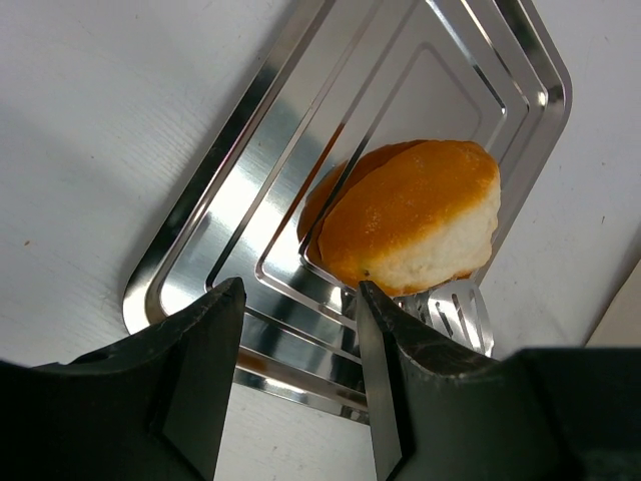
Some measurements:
Query: When you look at this photo, can you tell me which of the two, the point at <277, 435> or the point at <155, 318>, is positioned farther away from the camera that took it?
Result: the point at <277, 435>
Query: How far is the point at <481, 128> from me, looking through this camera?
Result: 32.3 cm
Query: What's the range from the camera to the point at <213, 323>?
Result: 10.9 cm
Query: If I drew a straight line from the point at <129, 357> to the point at <481, 128>, how long would it be?
Result: 32.5 cm
Query: What depth does the camera see the point at <202, 49> at?
Result: 20.4 cm
Query: how far between the point at <379, 405> and the point at <155, 318>
Result: 15.8 cm
Query: Depth estimate for the point at <379, 405>, please.
Result: 9.8 cm
Query: For this image, is the point at <129, 357> less than 3 cm away from the camera? True or false?
Result: false
